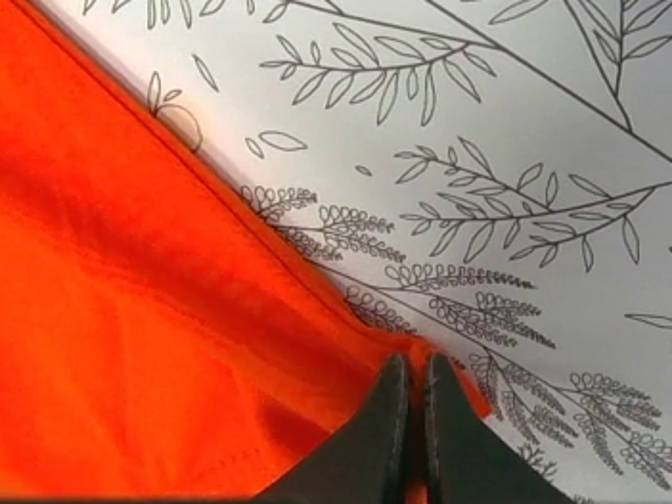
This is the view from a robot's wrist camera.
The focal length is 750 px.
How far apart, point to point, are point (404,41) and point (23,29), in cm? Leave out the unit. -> 7.4
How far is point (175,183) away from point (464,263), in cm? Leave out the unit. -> 5.9
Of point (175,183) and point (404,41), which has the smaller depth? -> point (404,41)
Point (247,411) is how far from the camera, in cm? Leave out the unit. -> 17.7
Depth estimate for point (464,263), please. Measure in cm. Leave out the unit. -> 14.0
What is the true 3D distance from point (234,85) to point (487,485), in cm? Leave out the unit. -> 8.8
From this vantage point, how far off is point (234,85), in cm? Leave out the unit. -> 14.0
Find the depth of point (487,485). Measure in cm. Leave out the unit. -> 8.1
